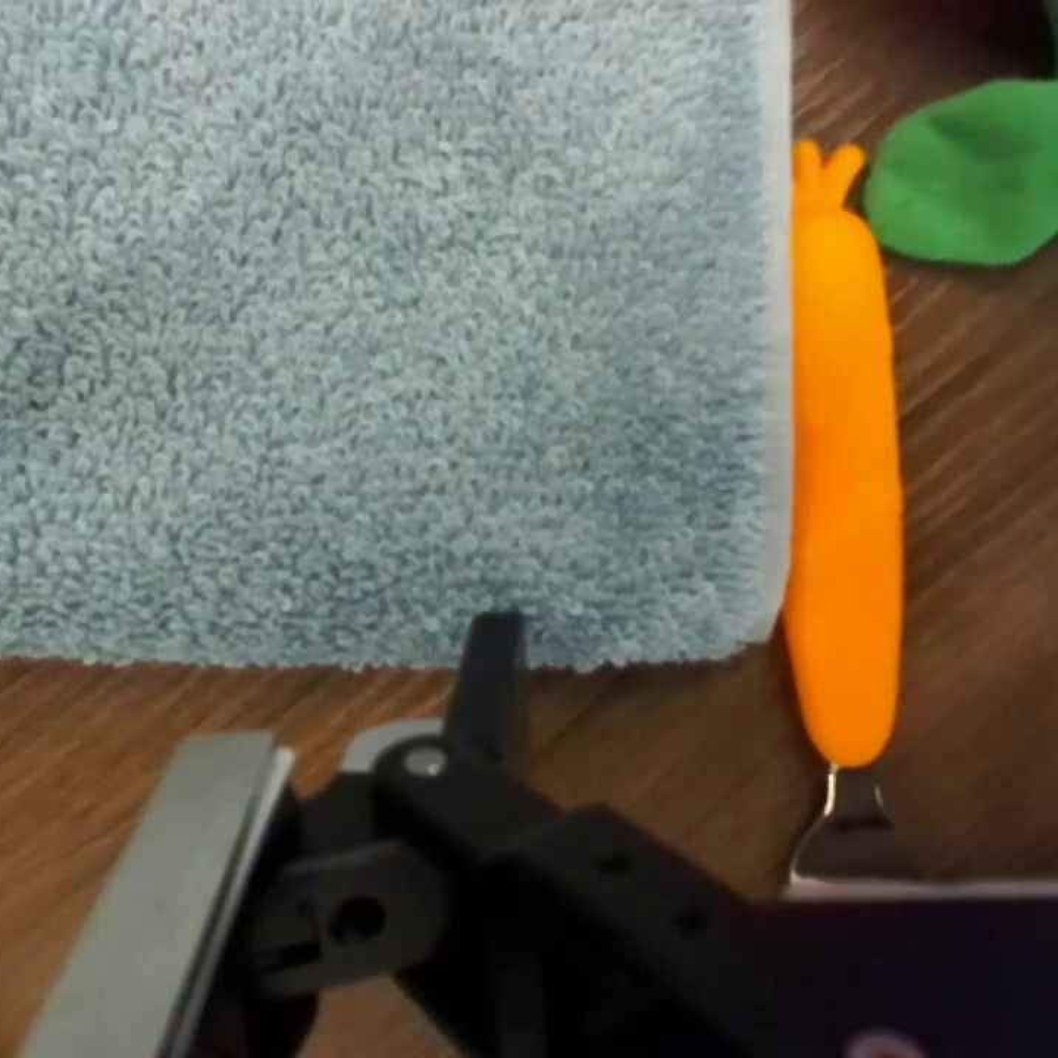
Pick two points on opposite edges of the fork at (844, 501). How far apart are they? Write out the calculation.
True span: about 12.5 cm
Opposite edges: (839, 148), (851, 877)
Apparent span = sqrt((851 - 839)^2 + (877 - 148)^2) = 729 px
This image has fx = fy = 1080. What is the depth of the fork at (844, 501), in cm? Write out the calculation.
Distance from the camera = focal length * true span / apparent span = 1080 * 12.5 / 729 = 18.5 cm
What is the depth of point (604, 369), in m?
0.161
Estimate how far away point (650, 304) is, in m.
0.160
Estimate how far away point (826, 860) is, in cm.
19.1
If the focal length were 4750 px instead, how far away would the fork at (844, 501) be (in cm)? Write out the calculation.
Distance from the camera = focal length * true span / apparent span = 4750 * 12.5 / 729 = 81.4 cm
